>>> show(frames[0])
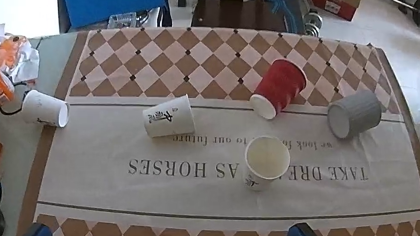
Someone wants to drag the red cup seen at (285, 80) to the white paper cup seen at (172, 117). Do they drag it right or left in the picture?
left
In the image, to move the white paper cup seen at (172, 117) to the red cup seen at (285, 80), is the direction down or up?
up
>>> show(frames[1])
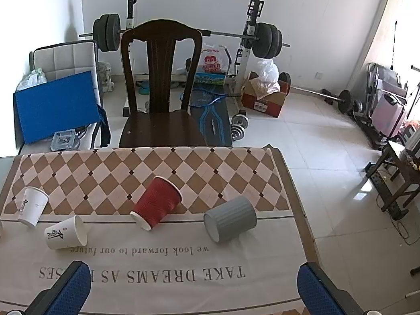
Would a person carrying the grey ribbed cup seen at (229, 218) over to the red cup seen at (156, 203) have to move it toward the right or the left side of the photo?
left
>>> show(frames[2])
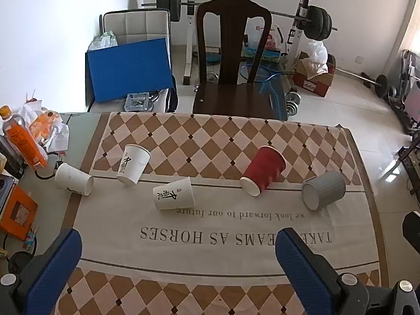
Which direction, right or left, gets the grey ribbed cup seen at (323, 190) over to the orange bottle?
left
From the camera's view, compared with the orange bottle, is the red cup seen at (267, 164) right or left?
right
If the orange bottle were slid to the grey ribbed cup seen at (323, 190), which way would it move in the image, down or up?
down
